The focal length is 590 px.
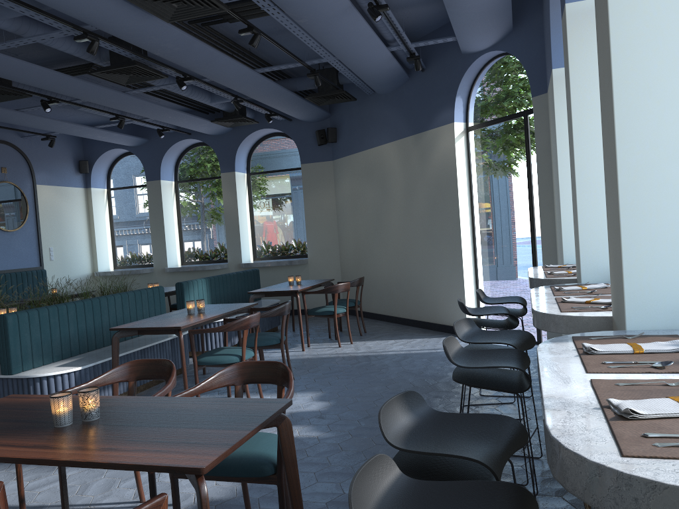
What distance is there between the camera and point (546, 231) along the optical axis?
20.1 ft

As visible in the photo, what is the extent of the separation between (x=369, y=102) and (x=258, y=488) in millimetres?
6815

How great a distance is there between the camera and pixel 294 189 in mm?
11004

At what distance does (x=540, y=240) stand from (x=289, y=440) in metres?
4.87

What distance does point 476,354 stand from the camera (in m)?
2.96

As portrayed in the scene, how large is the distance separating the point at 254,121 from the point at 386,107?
264cm

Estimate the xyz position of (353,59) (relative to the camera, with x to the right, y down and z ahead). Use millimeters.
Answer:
(163, -2235, 6731)

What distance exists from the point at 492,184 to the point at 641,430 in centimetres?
624

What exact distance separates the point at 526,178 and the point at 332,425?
12.3ft

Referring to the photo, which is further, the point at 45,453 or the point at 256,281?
the point at 256,281

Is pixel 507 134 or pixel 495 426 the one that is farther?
pixel 507 134

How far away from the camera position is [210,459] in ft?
5.82

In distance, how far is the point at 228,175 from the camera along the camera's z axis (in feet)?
35.6

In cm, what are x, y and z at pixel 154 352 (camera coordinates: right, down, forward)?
(-187, 99, 593)

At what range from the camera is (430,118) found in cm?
772

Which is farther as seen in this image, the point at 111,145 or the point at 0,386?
the point at 111,145

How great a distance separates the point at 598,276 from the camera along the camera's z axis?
355cm

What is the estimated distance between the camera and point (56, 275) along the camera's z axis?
10901mm

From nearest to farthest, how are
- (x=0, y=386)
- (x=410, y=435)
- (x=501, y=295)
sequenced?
(x=410, y=435) → (x=0, y=386) → (x=501, y=295)

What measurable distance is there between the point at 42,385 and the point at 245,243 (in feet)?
21.1

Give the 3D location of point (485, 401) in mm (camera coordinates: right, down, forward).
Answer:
(1152, 1163, 4633)

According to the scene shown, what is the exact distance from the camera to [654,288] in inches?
79.1

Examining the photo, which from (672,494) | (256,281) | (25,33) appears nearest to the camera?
(672,494)
